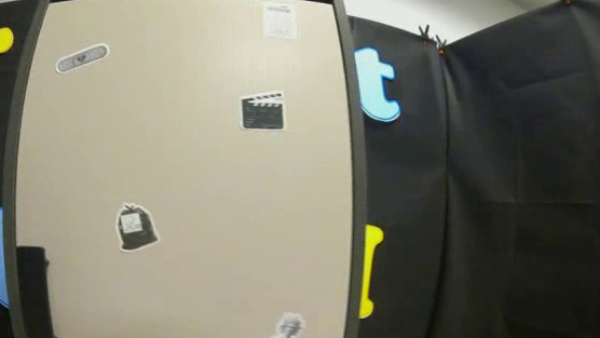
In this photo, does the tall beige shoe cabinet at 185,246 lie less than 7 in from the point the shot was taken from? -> No.
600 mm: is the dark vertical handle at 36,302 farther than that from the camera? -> No.
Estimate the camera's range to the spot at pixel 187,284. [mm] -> 308
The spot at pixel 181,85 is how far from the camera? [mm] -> 330
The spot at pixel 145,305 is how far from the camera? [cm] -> 29.3
